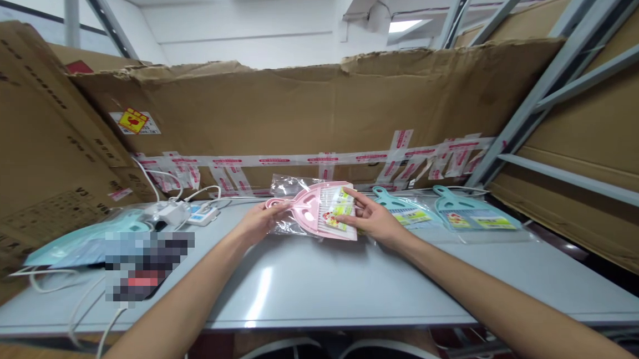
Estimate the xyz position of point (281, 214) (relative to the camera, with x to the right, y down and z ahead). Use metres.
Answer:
(-0.096, 0.112, 0.431)

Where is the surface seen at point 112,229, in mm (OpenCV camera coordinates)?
(-517, 167, 394)

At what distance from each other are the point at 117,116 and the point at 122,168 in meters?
0.209

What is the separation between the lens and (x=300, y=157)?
1.543 feet

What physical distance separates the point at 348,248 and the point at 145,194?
689mm

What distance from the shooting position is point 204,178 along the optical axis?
521mm

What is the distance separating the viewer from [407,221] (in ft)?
1.598

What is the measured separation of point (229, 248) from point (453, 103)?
0.623 meters

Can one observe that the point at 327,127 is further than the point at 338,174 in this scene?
No

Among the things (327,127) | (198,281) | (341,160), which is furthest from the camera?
(341,160)

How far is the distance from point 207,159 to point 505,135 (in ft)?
2.594

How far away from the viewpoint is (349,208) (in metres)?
0.395

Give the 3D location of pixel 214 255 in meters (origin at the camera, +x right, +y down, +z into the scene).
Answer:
(-0.189, 0.180, 0.305)

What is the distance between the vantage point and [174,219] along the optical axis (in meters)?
0.449

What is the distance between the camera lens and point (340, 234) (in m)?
0.364

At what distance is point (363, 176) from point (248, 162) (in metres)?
0.354

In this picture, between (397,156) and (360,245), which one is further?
(397,156)

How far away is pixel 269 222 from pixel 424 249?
298mm

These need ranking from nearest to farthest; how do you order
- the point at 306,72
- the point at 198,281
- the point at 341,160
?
the point at 198,281 → the point at 306,72 → the point at 341,160

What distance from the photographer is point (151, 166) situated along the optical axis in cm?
48.1

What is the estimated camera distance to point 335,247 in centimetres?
42.3

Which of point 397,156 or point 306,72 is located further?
point 397,156

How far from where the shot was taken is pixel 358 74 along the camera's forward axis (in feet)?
1.148
